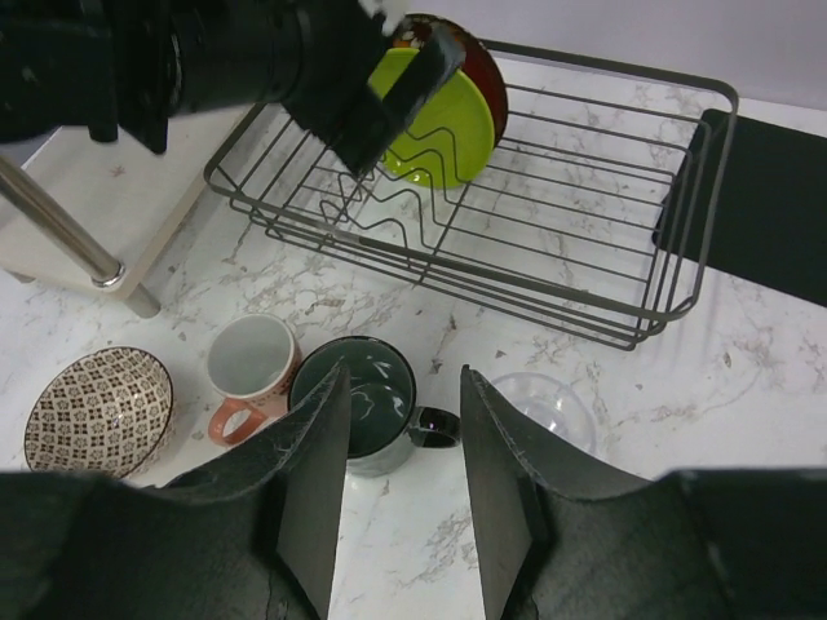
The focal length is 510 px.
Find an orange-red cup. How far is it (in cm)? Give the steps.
Pixel: (253, 358)
Edge pixels: (211, 380), (291, 380)
Apparent span = 291 - 211 = 80 px
Actual span ≈ 6.0 cm
Depth = focal length · actual span / apparent span = 510 · 6.0 / 80 = 38.2 cm
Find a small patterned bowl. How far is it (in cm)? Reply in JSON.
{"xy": [101, 419], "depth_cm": 43.2}
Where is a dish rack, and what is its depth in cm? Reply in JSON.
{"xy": [540, 239], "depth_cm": 50.3}
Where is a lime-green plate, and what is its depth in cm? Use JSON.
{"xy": [420, 155], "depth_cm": 51.5}
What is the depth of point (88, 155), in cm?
53.3
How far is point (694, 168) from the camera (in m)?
0.530
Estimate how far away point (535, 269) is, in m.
0.487
